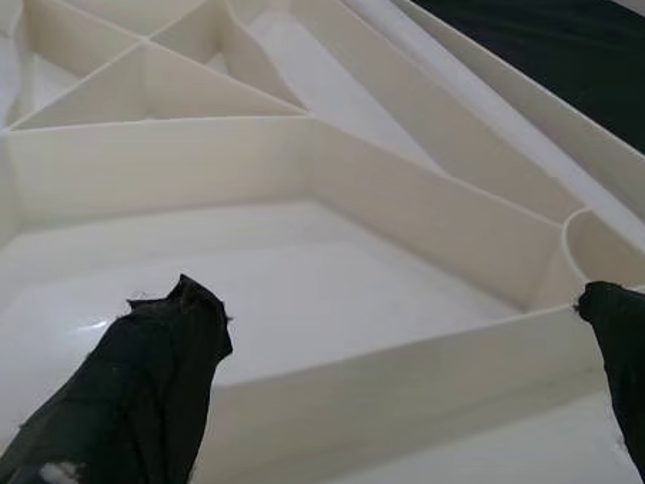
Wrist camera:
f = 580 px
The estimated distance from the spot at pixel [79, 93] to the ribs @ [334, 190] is 0.099m.
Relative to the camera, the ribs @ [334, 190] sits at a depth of 0.217m.
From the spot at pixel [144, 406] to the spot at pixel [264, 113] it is 0.179m.
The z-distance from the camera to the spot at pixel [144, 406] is 0.070m.
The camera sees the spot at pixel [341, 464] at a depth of 0.131m.
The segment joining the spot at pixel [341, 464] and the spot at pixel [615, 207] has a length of 0.136m.
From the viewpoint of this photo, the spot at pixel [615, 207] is 0.199m away.
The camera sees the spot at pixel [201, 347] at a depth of 0.092m.
